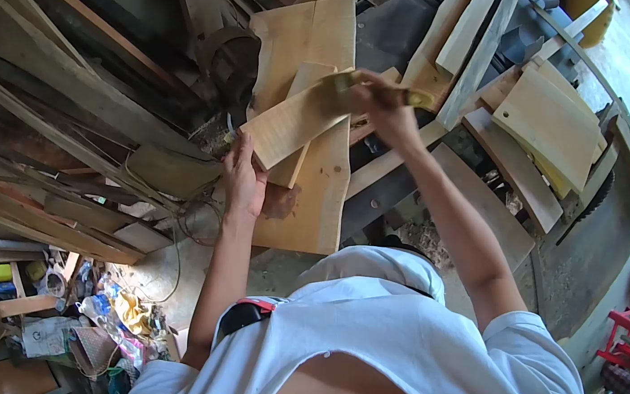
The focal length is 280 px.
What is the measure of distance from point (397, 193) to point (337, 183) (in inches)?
4.89

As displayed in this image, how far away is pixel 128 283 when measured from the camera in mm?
1532

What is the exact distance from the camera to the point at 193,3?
87.2cm

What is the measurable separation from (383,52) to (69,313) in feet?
9.01

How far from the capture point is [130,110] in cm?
88.9

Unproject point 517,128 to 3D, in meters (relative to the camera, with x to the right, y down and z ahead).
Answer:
(0.381, -0.127, 0.402)

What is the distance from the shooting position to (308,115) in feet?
1.47

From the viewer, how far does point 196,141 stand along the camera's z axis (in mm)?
1477

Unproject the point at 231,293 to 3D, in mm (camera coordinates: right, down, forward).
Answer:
(-115, 135, 358)

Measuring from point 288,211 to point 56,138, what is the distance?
1.14 m

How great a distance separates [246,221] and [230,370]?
0.23 m

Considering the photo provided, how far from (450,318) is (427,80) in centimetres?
48.1

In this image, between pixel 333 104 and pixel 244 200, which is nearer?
pixel 244 200

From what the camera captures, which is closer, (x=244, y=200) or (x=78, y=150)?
(x=244, y=200)

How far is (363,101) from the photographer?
1.237 ft

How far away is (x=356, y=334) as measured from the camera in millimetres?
194

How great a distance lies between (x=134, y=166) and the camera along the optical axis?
1.07 meters

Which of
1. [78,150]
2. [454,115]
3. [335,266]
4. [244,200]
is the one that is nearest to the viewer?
[244,200]

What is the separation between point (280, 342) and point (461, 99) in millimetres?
534

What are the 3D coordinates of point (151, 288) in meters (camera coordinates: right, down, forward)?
(-1.070, 0.607, 1.524)

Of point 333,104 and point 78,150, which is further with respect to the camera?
point 78,150

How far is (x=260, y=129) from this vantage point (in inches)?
16.20

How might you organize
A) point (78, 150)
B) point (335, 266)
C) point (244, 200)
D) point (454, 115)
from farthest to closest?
point (78, 150) > point (454, 115) > point (335, 266) > point (244, 200)
